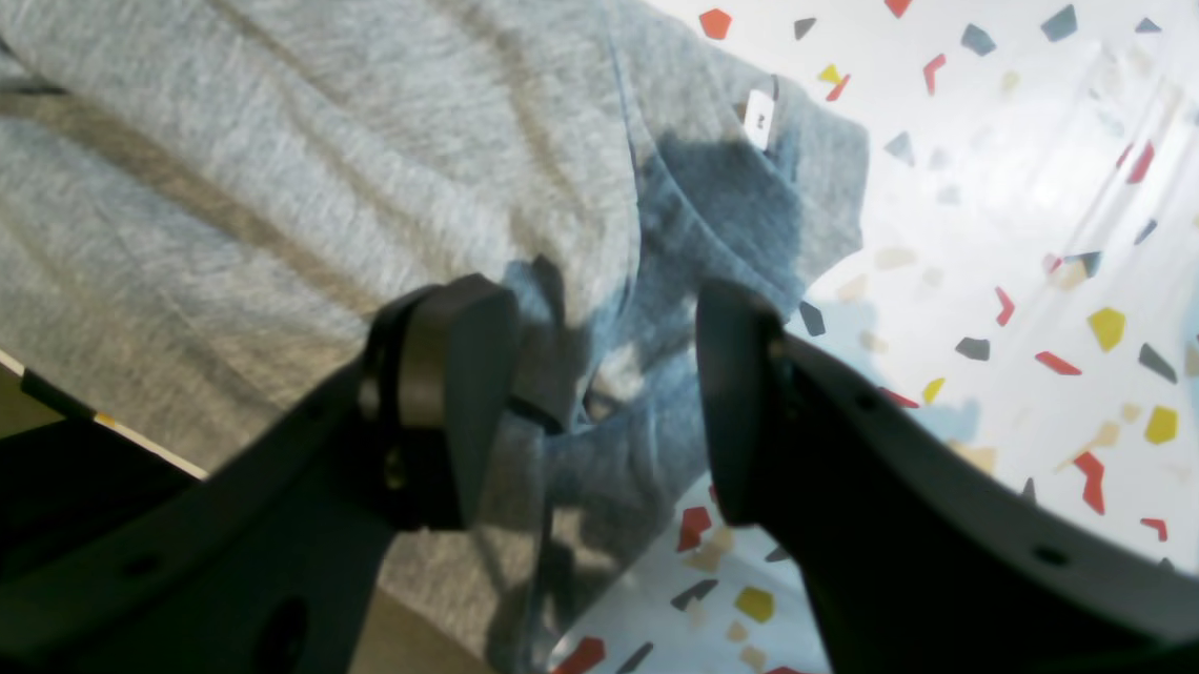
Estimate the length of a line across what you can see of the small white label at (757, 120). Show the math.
Physical size ≈ 1.7 cm
Endpoints: (753, 145), (763, 90)
Size in pixels = √((763 − 753)² + (145 − 90)²) = 56 px
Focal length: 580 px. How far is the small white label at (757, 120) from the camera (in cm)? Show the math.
Depth = focal length × physical size / size in pixels = 580 × 1.7 / 56 = 17.6 cm
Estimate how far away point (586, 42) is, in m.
0.160
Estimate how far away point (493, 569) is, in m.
0.172
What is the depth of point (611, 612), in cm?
19.3
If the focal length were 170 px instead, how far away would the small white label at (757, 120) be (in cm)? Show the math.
Depth = focal length × physical size / size in pixels = 170 × 1.7 / 56 = 5.2 cm
